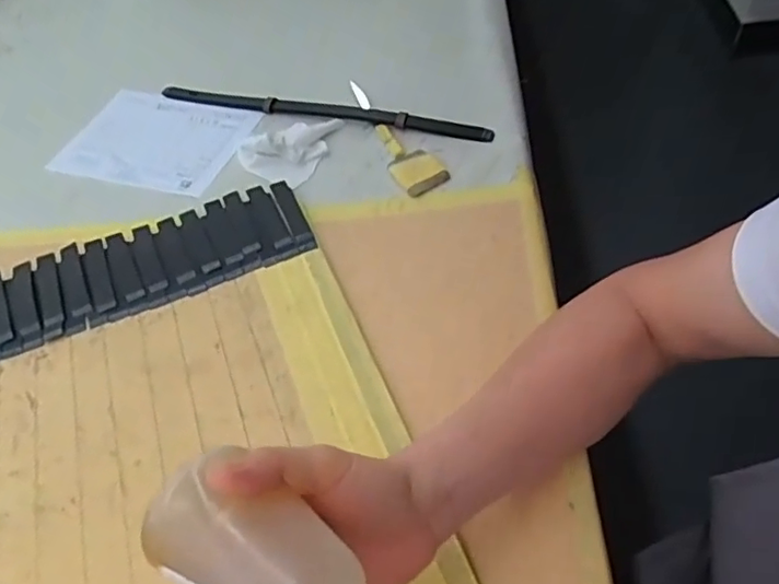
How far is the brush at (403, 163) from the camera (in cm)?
68.6
